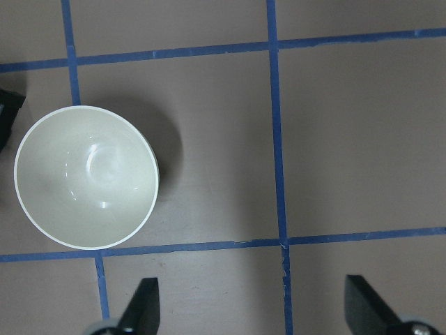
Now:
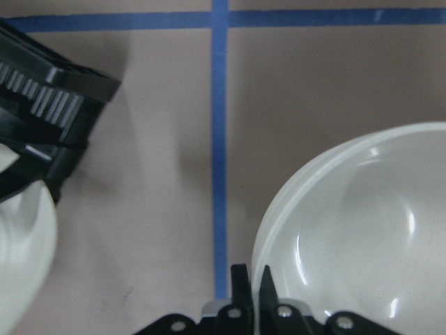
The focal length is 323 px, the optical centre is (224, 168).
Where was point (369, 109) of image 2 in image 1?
[159, 103]
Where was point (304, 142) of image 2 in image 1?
hidden
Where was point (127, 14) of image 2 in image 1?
[26, 62]
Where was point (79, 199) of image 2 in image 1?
[7, 162]
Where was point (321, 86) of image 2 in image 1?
[130, 93]
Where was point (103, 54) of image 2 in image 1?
[15, 83]
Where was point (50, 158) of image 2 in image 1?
out of view
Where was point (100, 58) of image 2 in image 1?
[13, 86]
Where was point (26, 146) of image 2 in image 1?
out of view
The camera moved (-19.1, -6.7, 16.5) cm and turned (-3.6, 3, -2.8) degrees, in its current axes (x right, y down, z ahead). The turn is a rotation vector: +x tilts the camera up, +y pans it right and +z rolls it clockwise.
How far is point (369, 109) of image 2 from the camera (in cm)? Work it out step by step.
Match in image 1: (159, 103)
Lens distortion: small
Corrected for the turn = (159, 103) rotated by (3.6, -3, 2.8) degrees = (144, 77)
Shift in x = 144 − 369 = -225 px
Pixels from centre = 144 − 224 = -80 px
Depth = (focal length × move right − pixels from centre × move ahead) ÷ shift = (323 × (-19.1) − (-80) × 16.5) ÷ (-225) = (-6169.3 − (-1320)) ÷ (-225) = -4849.3 ÷ (-225) = 21.6 cm
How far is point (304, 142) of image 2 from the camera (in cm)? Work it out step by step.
Match in image 1: hidden, so can't triangulate
Depth by eye ≈ 21.9 cm
